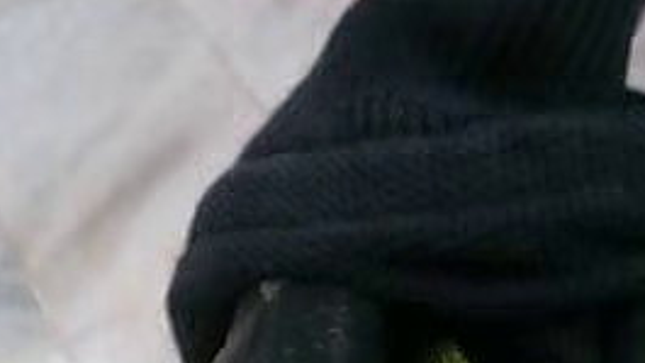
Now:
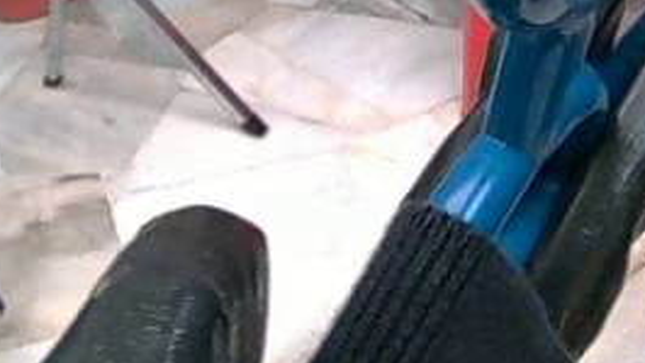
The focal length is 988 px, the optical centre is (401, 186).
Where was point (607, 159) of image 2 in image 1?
moved
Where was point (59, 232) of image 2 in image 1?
out of view
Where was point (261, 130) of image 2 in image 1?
out of view
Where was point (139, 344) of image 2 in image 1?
on the gripper
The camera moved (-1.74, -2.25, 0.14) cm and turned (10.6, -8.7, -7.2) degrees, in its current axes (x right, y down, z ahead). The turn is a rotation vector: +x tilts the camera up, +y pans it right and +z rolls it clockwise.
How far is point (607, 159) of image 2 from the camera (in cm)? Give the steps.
Same point in image 1: it moved, so can't triangulate
Estimated depth ≈ 13.9 cm
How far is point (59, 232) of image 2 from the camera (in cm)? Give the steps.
Same point in image 1: out of view, so can't triangulate
Estimated depth ≈ 134.2 cm
